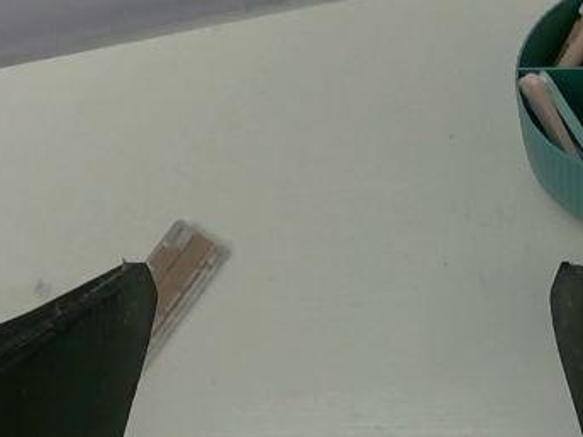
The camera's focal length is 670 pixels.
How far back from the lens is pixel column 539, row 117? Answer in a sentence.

Pixel column 539, row 117 appears at a camera distance of 15 in.

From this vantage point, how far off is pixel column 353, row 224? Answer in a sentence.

Pixel column 353, row 224 has a depth from the camera of 19 in.

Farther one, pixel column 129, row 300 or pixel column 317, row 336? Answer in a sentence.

Ranking pixel column 129, row 300 and pixel column 317, row 336 by depth, the farther comes out as pixel column 317, row 336.

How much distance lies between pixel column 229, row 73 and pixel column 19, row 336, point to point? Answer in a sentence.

In the real scene, pixel column 229, row 73 and pixel column 19, row 336 are separated by 20 in, point to point.

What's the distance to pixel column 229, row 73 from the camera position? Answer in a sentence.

Judging by eye, pixel column 229, row 73 is 24 in from the camera.

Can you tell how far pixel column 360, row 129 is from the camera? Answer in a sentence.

Measured from the camera, pixel column 360, row 129 is 21 in away.

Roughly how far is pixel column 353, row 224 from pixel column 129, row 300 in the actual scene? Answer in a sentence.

From pixel column 353, row 224 to pixel column 129, row 300 it is 14 in.

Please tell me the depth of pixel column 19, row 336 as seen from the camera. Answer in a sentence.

Seen from the camera, pixel column 19, row 336 lies at a depth of 4 in.

